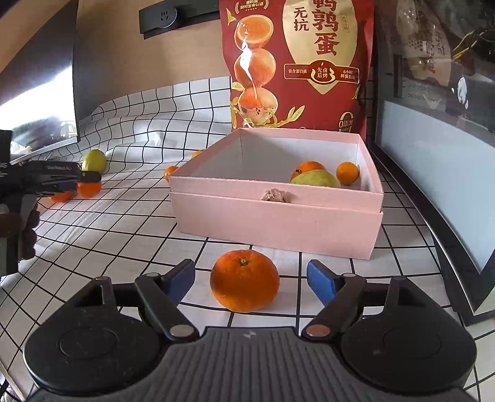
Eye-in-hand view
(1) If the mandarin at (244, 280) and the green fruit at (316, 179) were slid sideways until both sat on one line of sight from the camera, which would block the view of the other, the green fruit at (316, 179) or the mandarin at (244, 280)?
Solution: the mandarin
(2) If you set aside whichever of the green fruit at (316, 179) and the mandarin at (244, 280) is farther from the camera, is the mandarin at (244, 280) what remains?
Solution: yes
